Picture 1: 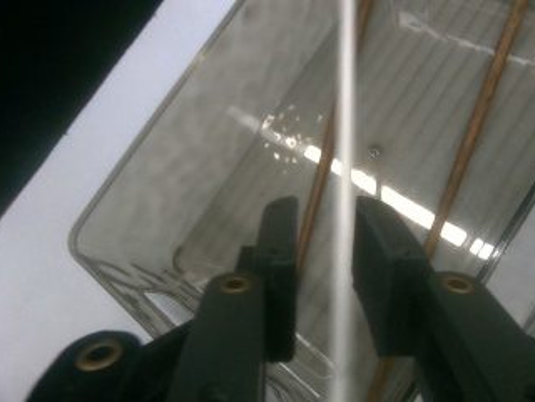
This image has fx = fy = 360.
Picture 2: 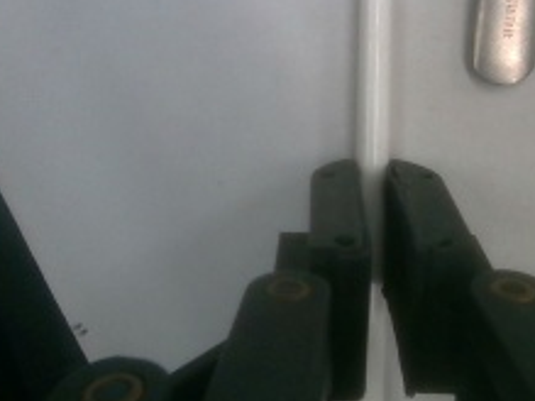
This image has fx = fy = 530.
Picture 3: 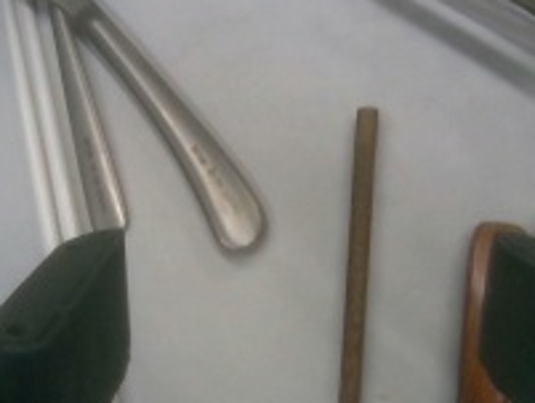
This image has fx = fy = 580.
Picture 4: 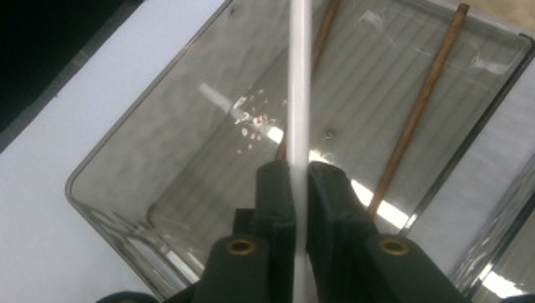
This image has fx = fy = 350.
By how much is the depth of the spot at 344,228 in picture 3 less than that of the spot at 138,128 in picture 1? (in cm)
10.2 centimeters.
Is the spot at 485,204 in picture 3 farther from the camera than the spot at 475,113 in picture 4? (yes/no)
No.
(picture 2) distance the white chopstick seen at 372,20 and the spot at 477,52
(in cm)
2.1 centimeters.
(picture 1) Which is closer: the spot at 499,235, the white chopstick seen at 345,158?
The spot at 499,235.
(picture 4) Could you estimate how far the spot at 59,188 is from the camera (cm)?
28.6 centimeters.
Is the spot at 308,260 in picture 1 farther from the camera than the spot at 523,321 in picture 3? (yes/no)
Yes.
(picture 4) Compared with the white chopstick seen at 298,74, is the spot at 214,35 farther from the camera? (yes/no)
Yes.
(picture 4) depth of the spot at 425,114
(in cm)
23.2 centimeters.
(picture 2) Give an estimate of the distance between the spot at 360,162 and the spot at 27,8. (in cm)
7.3 centimeters.
